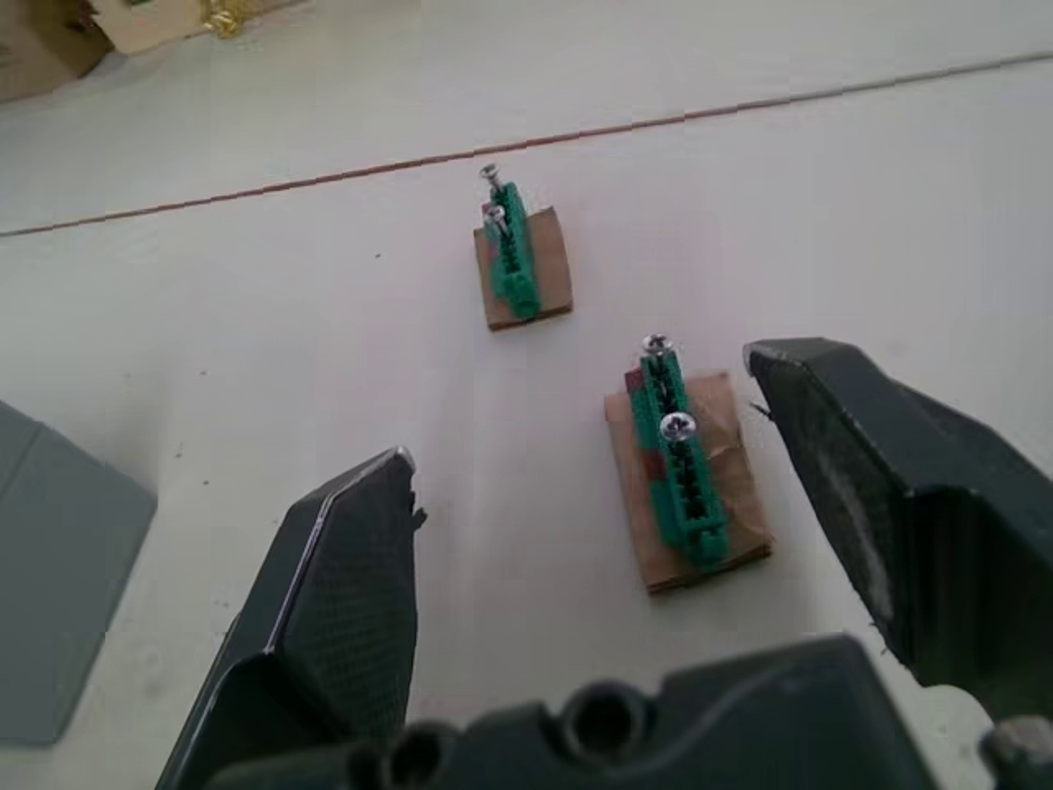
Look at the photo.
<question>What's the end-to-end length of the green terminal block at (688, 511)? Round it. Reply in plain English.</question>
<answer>It comes to about 5 cm.</answer>
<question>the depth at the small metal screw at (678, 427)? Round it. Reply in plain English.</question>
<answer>About 13 cm from the camera.</answer>
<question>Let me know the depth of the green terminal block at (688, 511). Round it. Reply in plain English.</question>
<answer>12 cm from the camera.</answer>
